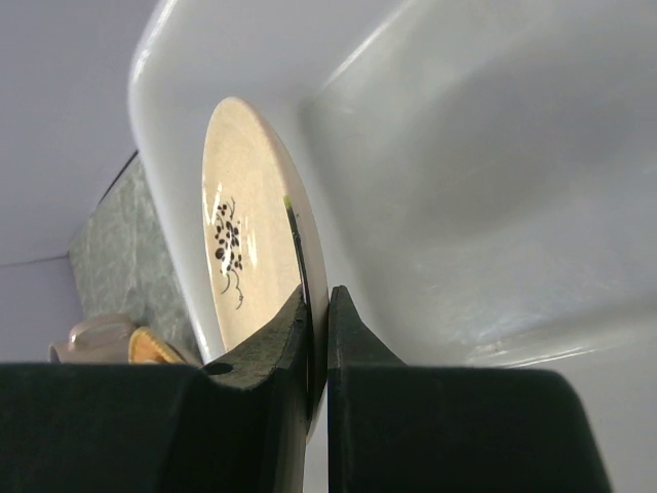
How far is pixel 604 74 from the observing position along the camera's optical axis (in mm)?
195

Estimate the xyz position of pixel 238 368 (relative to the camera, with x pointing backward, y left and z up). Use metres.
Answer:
(-0.074, 0.018, -0.023)

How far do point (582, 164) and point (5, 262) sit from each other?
3.346 ft

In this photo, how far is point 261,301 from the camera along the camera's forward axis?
0.693 feet

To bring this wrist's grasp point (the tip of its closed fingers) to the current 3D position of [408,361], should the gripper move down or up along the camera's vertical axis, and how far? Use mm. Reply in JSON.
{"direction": "down", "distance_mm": 68}

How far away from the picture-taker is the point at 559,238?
0.22 metres

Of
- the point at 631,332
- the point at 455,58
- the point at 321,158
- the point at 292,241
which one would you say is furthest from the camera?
the point at 321,158

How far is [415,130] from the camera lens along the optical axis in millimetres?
268

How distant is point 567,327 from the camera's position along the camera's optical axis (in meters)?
0.22

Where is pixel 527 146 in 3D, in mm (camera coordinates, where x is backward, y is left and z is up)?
(-223, -106, 55)

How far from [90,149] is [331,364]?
0.58 m

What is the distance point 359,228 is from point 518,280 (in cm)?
12.0

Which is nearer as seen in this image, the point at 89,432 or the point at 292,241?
the point at 89,432

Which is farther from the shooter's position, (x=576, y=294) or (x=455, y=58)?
(x=455, y=58)

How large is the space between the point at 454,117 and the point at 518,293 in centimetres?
11.3

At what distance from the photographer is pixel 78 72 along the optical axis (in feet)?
1.28

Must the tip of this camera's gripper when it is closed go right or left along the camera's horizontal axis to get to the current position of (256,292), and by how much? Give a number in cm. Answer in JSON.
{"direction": "left", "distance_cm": 3.7}

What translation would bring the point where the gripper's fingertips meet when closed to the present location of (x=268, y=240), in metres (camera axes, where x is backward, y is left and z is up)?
(-0.047, 0.027, 0.020)

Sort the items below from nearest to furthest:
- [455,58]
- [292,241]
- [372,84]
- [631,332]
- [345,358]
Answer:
[345,358], [292,241], [631,332], [455,58], [372,84]

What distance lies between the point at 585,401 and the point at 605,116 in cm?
15.2

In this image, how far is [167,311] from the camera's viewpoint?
570 millimetres

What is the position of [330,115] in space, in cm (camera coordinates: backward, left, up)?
(-31.5, 0.5, 10.1)

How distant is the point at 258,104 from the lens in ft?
1.02

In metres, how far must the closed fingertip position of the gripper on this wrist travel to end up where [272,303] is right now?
0.06

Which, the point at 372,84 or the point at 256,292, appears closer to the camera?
the point at 256,292

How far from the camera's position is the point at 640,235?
194mm

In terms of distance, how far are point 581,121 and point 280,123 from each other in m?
0.21
